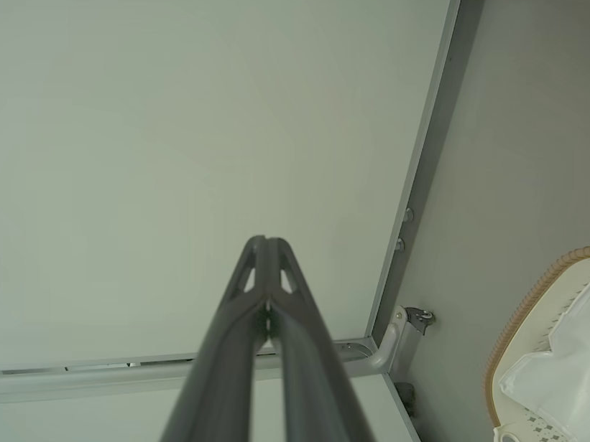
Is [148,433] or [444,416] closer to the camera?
[148,433]

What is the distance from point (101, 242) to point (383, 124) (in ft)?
2.12

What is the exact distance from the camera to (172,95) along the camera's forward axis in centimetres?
62.5

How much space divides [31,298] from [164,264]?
335 millimetres

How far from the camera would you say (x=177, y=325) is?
35.42 inches

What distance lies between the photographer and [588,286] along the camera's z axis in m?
0.40

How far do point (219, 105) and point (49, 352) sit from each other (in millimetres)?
804

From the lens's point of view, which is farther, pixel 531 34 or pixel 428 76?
pixel 428 76

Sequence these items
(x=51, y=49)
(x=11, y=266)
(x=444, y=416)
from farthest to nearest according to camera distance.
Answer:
(x=444, y=416) → (x=11, y=266) → (x=51, y=49)

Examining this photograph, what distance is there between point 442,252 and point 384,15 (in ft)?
1.65

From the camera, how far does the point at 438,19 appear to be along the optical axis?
0.65 m

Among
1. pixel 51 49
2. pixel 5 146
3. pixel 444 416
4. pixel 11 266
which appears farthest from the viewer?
pixel 444 416

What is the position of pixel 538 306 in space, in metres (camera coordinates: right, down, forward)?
(0.275, 0.097, 0.430)

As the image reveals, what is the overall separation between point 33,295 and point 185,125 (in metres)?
0.56

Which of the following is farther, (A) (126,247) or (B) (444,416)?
(B) (444,416)

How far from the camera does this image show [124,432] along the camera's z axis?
29.10 inches

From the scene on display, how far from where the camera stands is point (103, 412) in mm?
767

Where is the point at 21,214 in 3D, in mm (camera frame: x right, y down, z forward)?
(-561, -14, 665)

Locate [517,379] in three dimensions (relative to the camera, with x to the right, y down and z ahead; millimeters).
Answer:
(283, 203, 479)

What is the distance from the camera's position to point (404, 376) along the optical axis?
1.00 m

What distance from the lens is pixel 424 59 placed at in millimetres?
682

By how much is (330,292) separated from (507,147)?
516 millimetres

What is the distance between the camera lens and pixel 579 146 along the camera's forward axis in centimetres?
51.8
